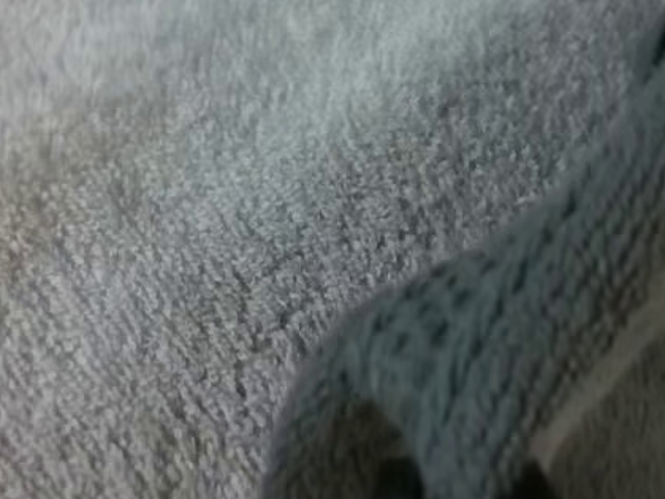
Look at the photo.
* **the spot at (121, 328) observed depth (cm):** 22
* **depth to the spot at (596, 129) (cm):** 24
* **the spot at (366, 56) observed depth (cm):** 24
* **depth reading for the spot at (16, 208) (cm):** 22
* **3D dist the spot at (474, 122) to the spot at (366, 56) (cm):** 3
